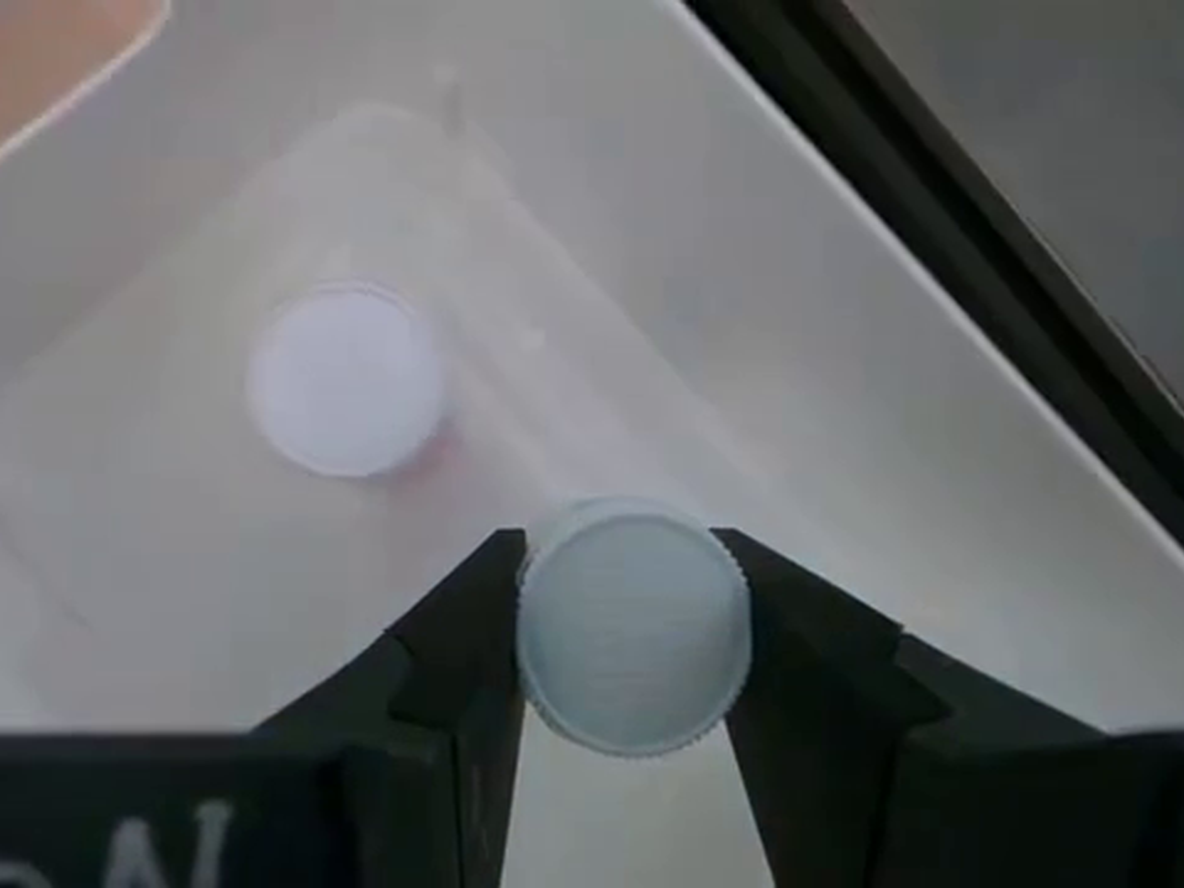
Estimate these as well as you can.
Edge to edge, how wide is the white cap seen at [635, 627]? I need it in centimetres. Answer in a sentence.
The physical width of the white cap seen at [635, 627] comes out to 2.5 cm.
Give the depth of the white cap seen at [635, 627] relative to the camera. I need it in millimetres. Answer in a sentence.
The z-distance from the camera to the white cap seen at [635, 627] is 84 mm.
